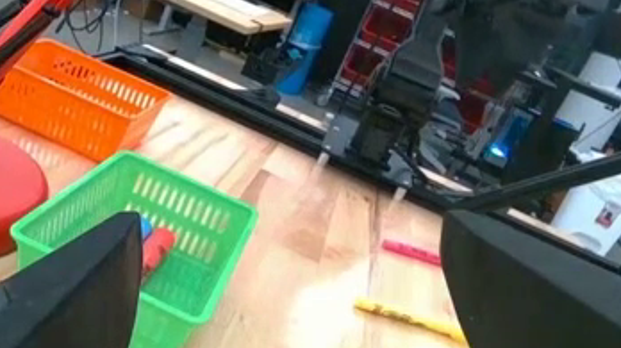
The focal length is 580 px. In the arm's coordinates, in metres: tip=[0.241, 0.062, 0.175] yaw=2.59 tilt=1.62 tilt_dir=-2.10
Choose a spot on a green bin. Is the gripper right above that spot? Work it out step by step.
Green bin: pixel (127, 186)
Spot straight below the gripper: below the picture
Error right in the picture ≈ -0.051 m
Error up in the picture ≈ 0.308 m
Picture right, in the arm's axes = (cos(yaw), sin(yaw)) = (cos(2.59), sin(2.59)) = (-0.852, 0.524)
Picture up, in the arm's axes = (-sin(yaw), cos(yaw)) = (-0.524, -0.852)
Move = error right × picture right + error up × picture up = -0.051 × (-0.852, 0.524) + 0.308 × (-0.524, -0.852) = (-0.118, -0.289) m
New position = tip + move = (0.241, 0.062) + (-0.118, -0.289) = (0.123, -0.227) m
Distance to move = √((-0.118)² + (-0.289)²) = 0.312 m
Lined up (within 0.02 m)? 0.312 ≥ 0.02, so no
